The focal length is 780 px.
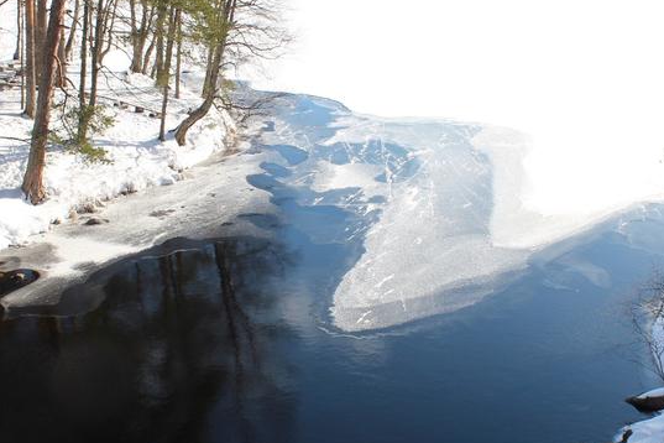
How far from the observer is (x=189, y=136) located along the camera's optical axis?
28.7m

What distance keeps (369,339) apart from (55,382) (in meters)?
6.16

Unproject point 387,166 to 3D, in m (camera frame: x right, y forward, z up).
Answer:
(1.99, 28.35, 1.99)

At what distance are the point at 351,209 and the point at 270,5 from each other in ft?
51.5

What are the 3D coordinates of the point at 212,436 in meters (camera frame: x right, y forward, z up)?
(-1.94, 12.55, -3.46)

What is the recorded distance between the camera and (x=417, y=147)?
30.7 meters

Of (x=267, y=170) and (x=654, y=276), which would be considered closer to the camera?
(x=654, y=276)

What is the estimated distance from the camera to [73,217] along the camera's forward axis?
69.8 ft

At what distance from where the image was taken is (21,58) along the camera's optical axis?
3052 centimetres

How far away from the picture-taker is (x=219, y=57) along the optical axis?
26.4 meters

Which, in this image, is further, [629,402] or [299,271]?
[299,271]

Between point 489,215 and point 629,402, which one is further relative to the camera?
point 489,215

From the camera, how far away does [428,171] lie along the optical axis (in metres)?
27.8

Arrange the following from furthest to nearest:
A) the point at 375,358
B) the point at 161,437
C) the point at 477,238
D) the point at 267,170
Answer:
the point at 267,170
the point at 477,238
the point at 375,358
the point at 161,437

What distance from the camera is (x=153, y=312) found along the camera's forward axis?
54.7 ft

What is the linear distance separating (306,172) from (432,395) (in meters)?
14.8

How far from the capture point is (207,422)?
12899 millimetres

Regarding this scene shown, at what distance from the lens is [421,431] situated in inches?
514

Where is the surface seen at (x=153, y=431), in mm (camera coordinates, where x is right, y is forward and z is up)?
(-2894, 12564, -3398)

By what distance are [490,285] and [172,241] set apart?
8.22 metres

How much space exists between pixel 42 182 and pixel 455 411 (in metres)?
12.8

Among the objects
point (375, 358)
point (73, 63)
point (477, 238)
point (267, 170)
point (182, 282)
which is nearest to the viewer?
point (375, 358)

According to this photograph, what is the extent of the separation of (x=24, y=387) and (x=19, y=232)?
6.84 metres
